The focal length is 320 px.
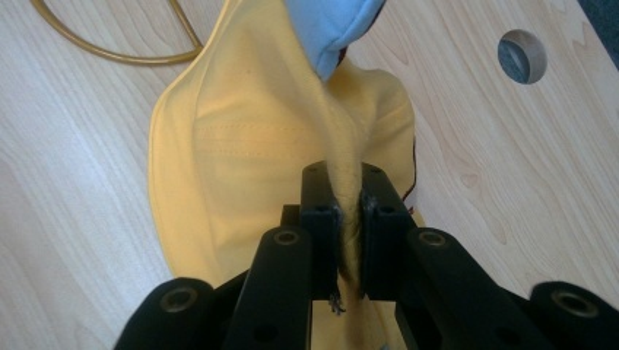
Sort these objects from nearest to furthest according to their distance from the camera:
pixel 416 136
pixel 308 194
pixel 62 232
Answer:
1. pixel 308 194
2. pixel 62 232
3. pixel 416 136

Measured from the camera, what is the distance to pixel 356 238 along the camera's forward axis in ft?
0.291

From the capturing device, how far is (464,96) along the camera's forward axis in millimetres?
260

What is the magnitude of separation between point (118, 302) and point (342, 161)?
18.6 cm

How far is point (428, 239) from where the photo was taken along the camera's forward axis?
73mm

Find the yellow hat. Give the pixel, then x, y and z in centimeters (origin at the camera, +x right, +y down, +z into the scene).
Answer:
(241, 146), at (-2.9, -1.2, 13.9)

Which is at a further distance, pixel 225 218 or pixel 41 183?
pixel 41 183

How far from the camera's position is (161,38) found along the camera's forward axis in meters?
0.219

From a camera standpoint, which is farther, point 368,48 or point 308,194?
point 368,48

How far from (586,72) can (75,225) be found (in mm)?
425

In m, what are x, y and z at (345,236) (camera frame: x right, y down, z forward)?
(0.010, 0.017, 0.088)

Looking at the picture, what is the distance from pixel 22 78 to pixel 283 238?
23.0 cm

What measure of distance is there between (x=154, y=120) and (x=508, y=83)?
28.2 cm

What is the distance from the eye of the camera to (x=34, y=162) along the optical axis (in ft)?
0.645

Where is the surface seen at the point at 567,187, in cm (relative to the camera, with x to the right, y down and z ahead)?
(22.0, 1.1, 26.9)

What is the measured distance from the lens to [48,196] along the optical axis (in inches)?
7.72

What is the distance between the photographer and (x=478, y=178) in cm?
25.4

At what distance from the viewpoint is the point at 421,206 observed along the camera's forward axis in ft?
0.794
